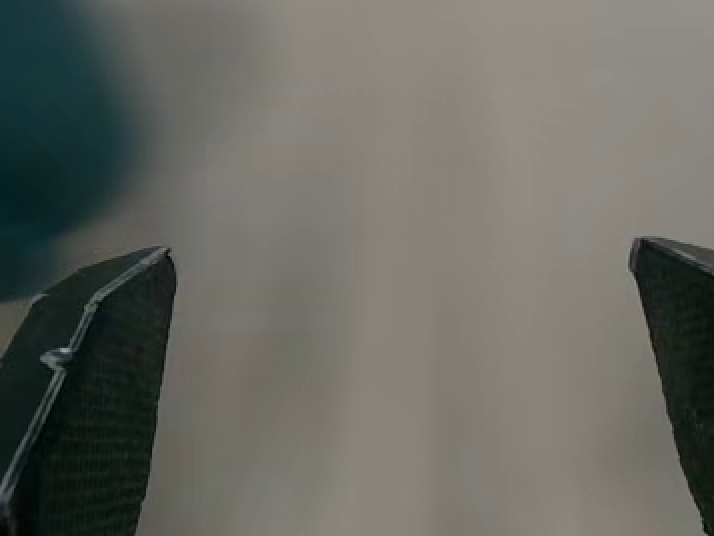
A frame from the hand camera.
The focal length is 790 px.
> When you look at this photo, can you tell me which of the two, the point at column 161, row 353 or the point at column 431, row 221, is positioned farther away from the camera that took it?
the point at column 431, row 221
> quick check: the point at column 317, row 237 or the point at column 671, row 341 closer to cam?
the point at column 671, row 341
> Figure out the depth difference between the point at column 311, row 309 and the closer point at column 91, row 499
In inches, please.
5.4 inches
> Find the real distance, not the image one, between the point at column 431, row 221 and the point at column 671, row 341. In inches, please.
5.0 inches
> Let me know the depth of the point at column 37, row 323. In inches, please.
2.9 inches
